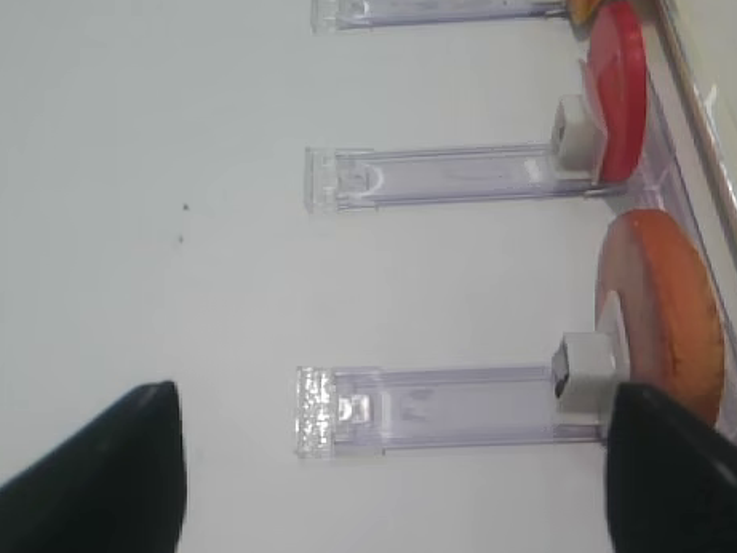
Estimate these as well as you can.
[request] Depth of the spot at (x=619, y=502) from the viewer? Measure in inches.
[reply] roughly 4.5 in
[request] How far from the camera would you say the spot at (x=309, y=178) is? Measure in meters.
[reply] roughly 0.407 m
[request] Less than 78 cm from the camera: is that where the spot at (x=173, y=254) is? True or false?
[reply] true
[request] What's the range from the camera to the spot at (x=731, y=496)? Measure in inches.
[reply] roughly 3.3 in
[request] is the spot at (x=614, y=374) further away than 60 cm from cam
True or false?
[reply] false
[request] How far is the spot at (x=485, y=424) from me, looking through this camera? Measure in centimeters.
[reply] roughly 32.8 cm
